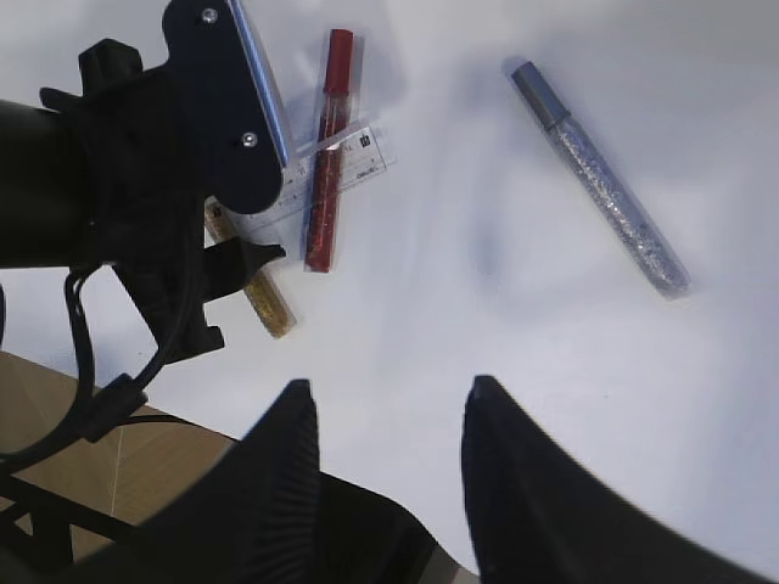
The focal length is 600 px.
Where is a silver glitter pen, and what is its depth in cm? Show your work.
Pixel: (603, 183)
Endpoints: (518, 65), (682, 294)
Span in pixels = √((682 - 518)² + (294 - 65)²) = 282 px
Real span ≈ 13.1 cm
Depth = focal length × real span / span in pixels = 600 × 13.1 / 282 = 27.9 cm
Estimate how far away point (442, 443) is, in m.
0.332
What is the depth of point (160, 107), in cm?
20.2
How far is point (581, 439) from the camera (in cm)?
30.6
